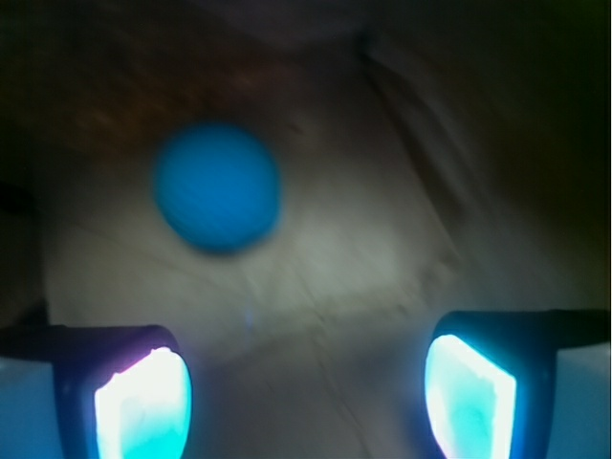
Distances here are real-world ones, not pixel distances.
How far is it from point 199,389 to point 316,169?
0.096 m

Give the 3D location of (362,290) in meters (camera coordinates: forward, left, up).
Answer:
(0.119, -0.027, -0.021)

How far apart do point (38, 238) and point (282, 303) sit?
10.7 centimetres

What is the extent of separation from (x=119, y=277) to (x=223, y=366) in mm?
54

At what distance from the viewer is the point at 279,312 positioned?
0.118 meters

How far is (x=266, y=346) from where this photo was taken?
11.7cm

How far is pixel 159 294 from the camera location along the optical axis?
4.77 inches

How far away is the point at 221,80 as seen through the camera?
0.132 m

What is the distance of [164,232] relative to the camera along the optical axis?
4.90 inches

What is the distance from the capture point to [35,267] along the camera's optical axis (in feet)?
0.409

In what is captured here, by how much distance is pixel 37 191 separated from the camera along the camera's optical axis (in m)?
0.129

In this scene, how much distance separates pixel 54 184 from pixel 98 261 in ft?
0.134

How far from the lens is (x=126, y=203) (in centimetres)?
12.7

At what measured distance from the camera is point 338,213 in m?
0.123

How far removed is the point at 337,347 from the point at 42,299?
121 mm

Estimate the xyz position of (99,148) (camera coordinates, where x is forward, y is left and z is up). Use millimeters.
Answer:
(130, 81, 36)

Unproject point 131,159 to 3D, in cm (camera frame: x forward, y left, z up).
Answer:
(12.9, 6.6, 3.1)

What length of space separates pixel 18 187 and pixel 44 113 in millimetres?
36
